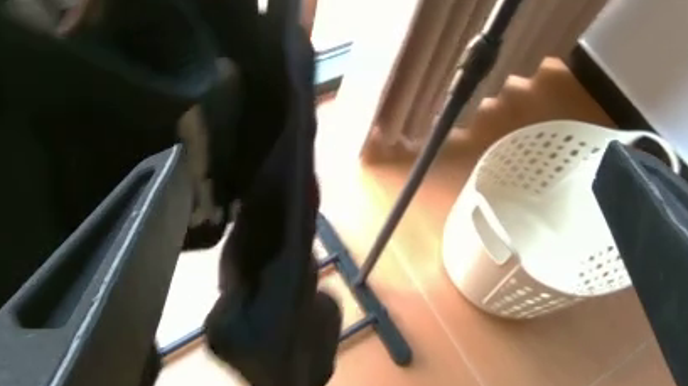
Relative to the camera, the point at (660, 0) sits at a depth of 144.5 cm.
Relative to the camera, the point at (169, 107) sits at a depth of 26.6 cm.
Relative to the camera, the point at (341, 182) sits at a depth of 148.0 cm.
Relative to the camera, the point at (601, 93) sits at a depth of 168.9 cm.
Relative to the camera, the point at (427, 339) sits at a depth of 127.7 cm.
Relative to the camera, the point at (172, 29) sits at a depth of 29.5 cm.
